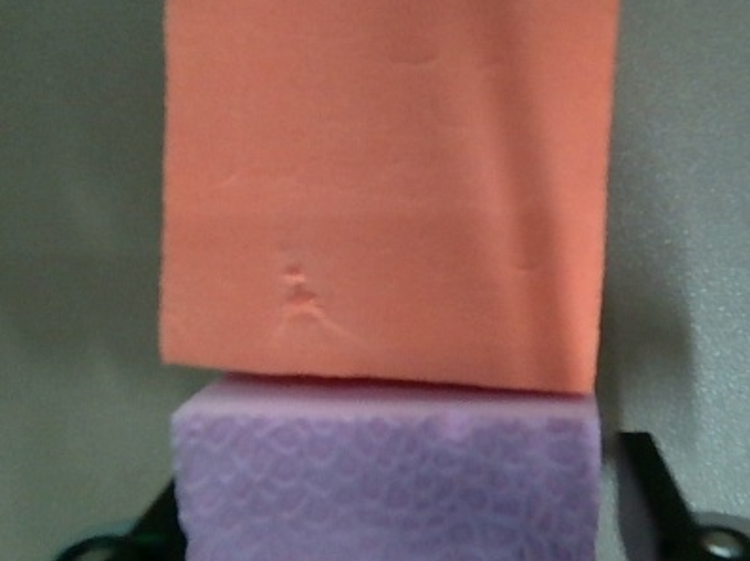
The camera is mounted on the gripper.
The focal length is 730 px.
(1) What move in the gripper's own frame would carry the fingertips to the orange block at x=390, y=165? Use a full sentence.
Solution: Expressed in the hand's own frame, the displacement to the orange block at x=390, y=165 is 0.00 m to the left, 0.07 m up and 0.06 m back.
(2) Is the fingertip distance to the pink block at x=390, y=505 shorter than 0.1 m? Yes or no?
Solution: Yes
